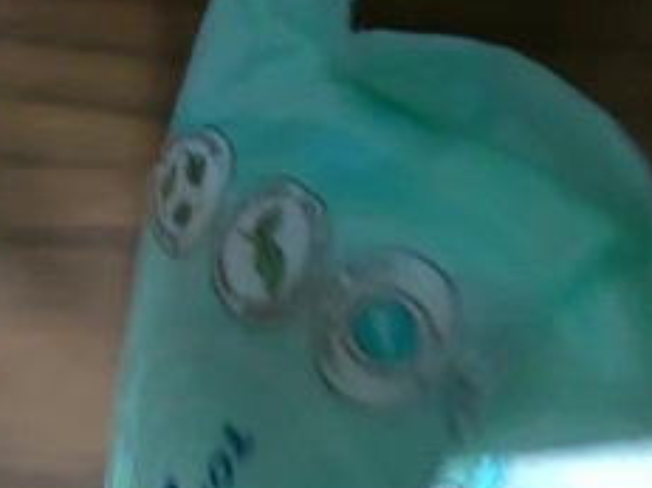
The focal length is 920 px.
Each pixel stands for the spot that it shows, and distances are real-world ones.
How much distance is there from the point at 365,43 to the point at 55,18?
5.0 cm

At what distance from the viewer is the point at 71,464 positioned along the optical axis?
0.481 ft

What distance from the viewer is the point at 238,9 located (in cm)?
10.9

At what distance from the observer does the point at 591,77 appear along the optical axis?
11.4 centimetres

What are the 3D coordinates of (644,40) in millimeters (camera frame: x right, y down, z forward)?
(39, -25, 112)

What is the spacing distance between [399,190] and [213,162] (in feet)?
0.073

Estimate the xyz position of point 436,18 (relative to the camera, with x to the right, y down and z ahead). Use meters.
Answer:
(0.014, -0.028, 0.117)

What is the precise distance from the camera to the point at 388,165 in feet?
0.283

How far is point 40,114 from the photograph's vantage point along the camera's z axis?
131mm

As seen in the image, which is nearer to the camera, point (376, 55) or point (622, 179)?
point (622, 179)

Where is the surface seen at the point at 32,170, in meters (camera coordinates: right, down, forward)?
(-0.041, -0.010, 0.134)

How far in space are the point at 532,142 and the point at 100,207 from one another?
0.238 feet

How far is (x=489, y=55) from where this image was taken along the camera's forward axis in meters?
0.089

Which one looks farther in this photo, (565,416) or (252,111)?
(252,111)

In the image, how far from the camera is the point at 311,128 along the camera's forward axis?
3.66 inches

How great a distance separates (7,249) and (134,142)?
2.7 centimetres

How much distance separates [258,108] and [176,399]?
0.103ft

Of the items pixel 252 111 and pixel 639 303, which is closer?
pixel 639 303

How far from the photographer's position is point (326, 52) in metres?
0.100

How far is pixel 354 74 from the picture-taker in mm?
96
